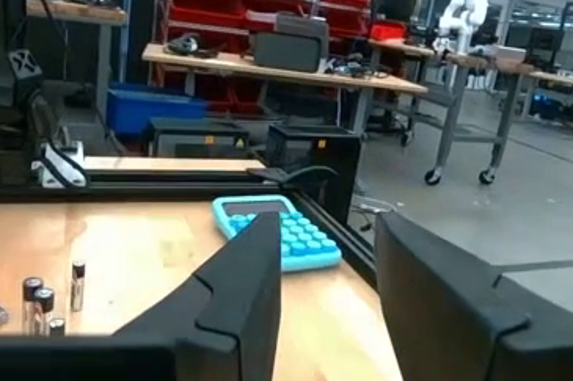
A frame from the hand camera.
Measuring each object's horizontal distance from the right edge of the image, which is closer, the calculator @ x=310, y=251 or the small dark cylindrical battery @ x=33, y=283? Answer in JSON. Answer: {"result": "the calculator"}
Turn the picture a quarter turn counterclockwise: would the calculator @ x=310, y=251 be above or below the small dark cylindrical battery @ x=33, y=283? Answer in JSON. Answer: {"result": "above"}
